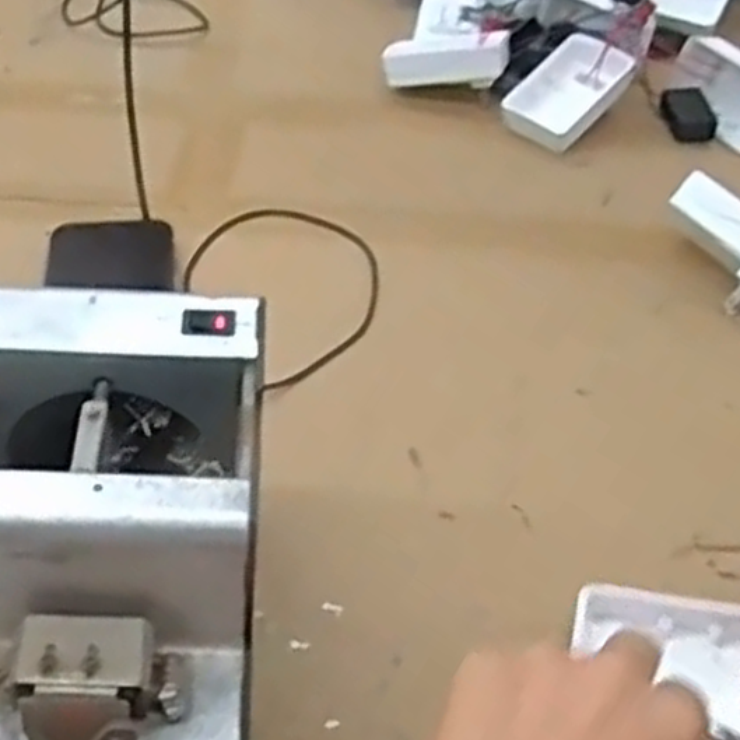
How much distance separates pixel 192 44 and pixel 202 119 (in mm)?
117

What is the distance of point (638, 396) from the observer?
24.41 inches

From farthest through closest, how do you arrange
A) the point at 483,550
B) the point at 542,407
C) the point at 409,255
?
the point at 409,255 > the point at 542,407 > the point at 483,550

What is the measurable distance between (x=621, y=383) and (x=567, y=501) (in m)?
0.096

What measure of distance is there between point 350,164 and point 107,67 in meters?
0.227

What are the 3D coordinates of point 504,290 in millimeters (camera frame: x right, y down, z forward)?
(82, -50, 673)

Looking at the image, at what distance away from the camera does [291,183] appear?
73.4 cm

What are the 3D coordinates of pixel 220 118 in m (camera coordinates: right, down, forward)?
(-0.112, -0.189, 0.783)

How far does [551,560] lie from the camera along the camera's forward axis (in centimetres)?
53.2

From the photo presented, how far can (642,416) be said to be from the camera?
23.99 inches

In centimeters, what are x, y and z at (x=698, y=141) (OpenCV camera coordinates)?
(24.2, -17.0, 81.5)

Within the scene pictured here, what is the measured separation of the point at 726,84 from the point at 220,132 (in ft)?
1.267

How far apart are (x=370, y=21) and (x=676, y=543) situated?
56.1cm

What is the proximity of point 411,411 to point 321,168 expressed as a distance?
0.237 metres

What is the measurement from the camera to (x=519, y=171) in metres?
0.768

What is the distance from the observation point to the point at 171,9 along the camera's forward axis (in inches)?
34.39

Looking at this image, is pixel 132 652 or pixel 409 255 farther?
pixel 409 255

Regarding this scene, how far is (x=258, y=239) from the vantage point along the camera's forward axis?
26.79 inches

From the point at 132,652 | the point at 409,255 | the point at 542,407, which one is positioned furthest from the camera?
the point at 409,255

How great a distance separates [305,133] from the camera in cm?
78.8

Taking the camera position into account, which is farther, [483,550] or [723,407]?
[723,407]

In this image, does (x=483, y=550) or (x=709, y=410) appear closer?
(x=483, y=550)

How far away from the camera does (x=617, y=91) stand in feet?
2.621
